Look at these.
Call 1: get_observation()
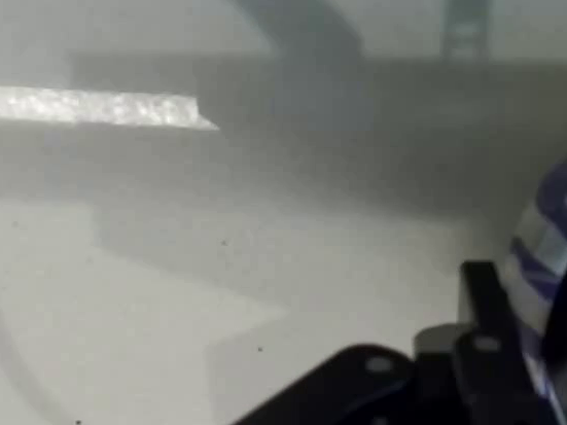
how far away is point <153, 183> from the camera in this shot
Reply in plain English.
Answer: From the viewpoint of this photo, point <153, 183> is 16.5 centimetres away.
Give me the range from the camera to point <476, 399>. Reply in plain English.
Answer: The distance between the lens and point <476, 399> is 10.3 centimetres.
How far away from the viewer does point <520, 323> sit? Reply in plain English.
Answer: The photo places point <520, 323> at a depth of 14.1 centimetres.
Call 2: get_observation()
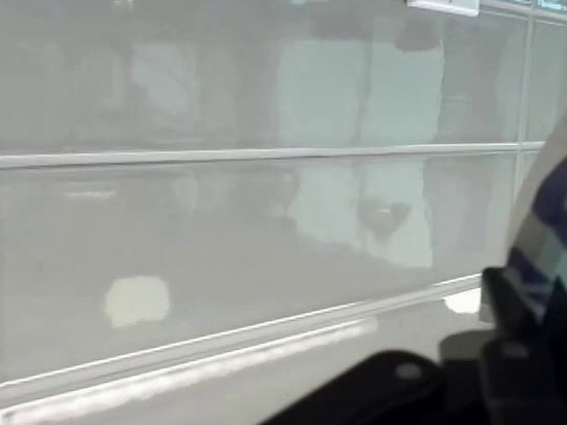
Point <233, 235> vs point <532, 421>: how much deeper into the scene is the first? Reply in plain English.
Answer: Seen from the camera, point <233, 235> lies further off than point <532, 421> by about 31.4 centimetres.
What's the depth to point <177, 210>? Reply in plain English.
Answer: From where the picture was taken, point <177, 210> is about 38.6 centimetres away.
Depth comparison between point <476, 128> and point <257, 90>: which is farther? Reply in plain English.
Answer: Of point <476, 128> and point <257, 90>, the one farther from the camera is point <476, 128>.
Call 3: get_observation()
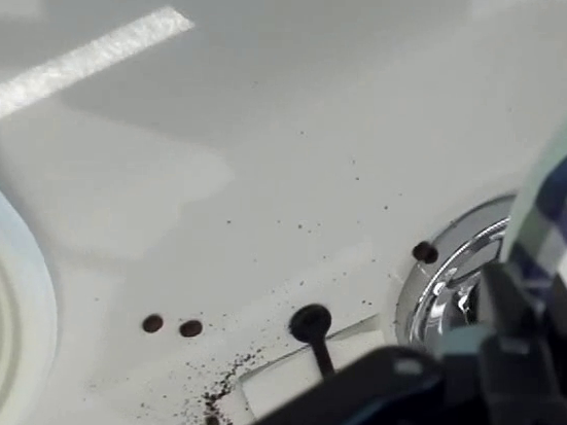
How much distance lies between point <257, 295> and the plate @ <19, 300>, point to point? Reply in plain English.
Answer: The real-world distance between point <257, 295> and the plate @ <19, 300> is approximately 10.7 centimetres.
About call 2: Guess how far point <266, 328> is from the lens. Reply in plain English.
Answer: The scene depth at point <266, 328> is 43.3 centimetres.
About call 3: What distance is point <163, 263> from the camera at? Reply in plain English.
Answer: Point <163, 263> lies at roughly 33.2 centimetres from the camera.
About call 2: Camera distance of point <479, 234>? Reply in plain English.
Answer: Point <479, 234> appears at a camera distance of 54.9 centimetres.
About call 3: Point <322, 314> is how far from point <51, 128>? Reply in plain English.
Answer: The estimated distance from point <322, 314> to point <51, 128> is 16.2 centimetres.
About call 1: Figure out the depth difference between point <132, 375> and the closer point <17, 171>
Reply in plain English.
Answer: Behind point <17, 171>, at a greater camera distance, sits point <132, 375>, by 2.7 centimetres.
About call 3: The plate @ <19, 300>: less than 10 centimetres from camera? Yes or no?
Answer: no
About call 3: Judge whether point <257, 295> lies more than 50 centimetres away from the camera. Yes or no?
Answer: no
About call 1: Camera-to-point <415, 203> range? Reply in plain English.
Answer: Seen from the camera, point <415, 203> lies at a depth of 16.9 centimetres.
